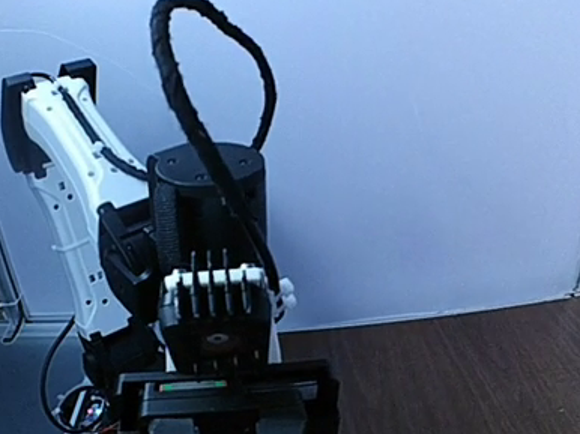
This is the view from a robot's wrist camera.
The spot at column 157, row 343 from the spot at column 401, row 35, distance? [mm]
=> Close to 502 mm.
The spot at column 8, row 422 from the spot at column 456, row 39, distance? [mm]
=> Close to 809 mm.
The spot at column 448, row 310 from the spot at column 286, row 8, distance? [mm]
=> Close to 530 mm.
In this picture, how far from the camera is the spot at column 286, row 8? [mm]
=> It's roughly 624 mm from the lens.
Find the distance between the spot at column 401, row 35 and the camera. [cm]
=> Looks like 65.0 cm.
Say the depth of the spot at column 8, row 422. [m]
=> It's roughly 0.577 m from the lens.
